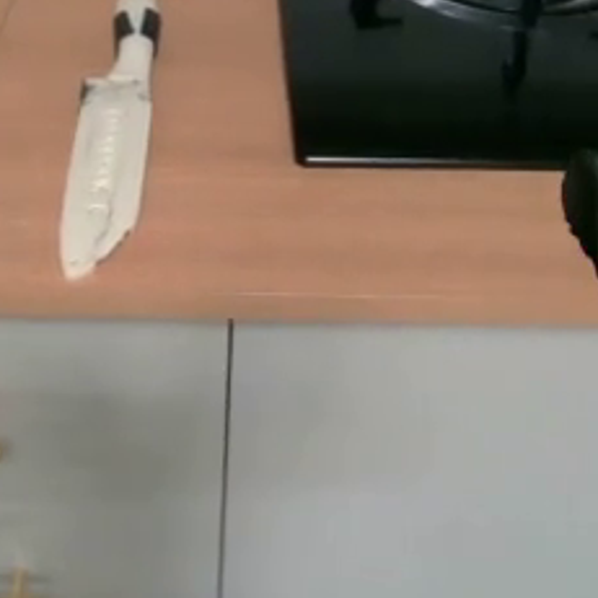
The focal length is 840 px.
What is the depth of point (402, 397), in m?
0.455
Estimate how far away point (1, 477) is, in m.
0.546
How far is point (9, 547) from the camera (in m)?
0.629
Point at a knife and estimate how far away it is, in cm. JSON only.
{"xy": [110, 138], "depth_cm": 46.3}
